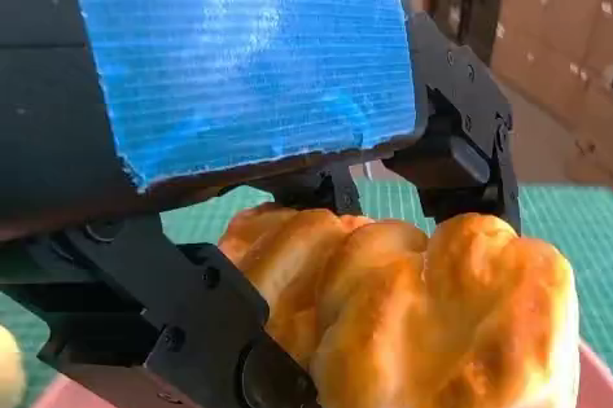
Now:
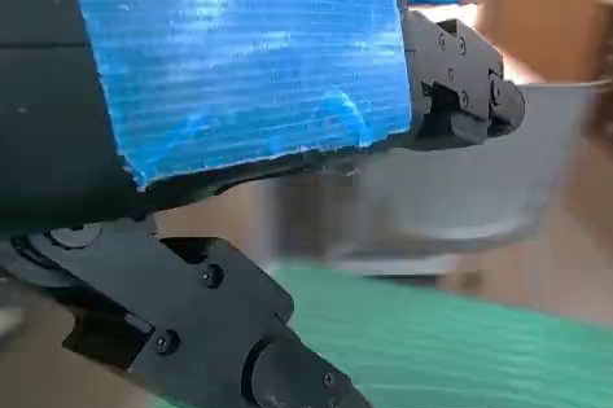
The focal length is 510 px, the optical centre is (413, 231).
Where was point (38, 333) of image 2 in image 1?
out of view
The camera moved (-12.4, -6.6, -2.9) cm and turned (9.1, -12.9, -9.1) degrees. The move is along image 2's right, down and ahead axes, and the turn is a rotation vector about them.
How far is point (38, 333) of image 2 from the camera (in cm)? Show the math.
Same point in image 1: out of view, so can't triangulate
Depth by eye ≈ 136.5 cm
